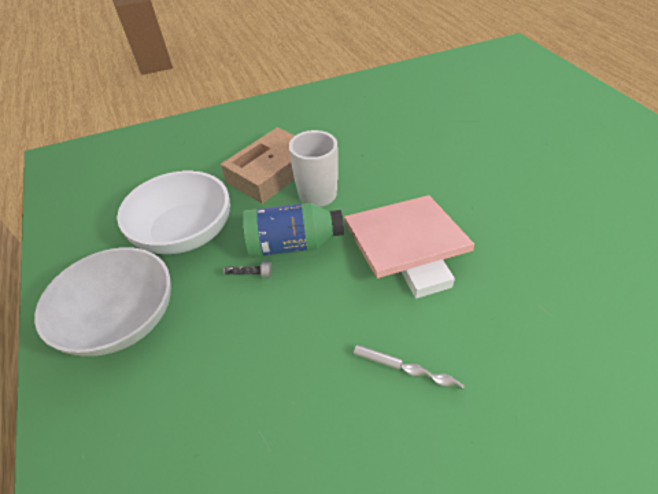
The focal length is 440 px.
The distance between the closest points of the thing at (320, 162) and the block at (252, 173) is 17 millimeters.
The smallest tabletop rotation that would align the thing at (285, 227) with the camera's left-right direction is 7°.
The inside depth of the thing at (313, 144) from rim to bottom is 75 millimeters.
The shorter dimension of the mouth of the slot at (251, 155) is 20 millimeters.
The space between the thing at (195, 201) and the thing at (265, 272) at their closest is 39 millimeters.
